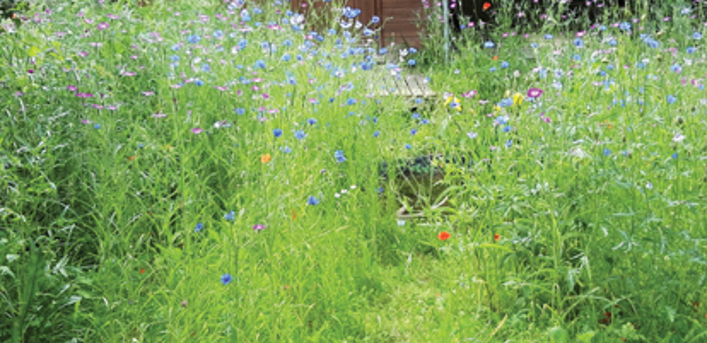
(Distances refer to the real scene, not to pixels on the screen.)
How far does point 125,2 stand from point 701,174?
146 inches

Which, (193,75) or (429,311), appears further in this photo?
(193,75)

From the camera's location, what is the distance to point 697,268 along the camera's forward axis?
3107 millimetres

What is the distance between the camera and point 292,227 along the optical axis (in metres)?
3.63

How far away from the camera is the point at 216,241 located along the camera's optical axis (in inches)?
148

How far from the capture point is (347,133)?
4.44m

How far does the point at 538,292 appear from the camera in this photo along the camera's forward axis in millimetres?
3294

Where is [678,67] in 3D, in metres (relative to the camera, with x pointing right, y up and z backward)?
(1.35, 0.43, -3.59)

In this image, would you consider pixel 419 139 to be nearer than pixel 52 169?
No

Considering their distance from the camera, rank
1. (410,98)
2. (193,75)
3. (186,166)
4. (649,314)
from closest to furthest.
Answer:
(649,314)
(186,166)
(193,75)
(410,98)

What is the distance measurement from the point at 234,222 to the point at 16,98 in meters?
1.04

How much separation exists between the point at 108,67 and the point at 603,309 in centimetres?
260

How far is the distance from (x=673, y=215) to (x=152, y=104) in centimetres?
245

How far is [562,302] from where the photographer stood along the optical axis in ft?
10.4

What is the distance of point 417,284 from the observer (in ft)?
12.6

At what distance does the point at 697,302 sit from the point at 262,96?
220 cm

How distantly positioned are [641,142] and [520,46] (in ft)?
11.2

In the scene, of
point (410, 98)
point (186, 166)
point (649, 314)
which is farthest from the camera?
point (410, 98)

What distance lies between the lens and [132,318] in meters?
3.10

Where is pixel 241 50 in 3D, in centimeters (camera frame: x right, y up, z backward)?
(-61, 67, -497)

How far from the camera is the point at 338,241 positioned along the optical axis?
3.80m

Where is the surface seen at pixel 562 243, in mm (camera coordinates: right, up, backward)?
(742, -256, -3136)
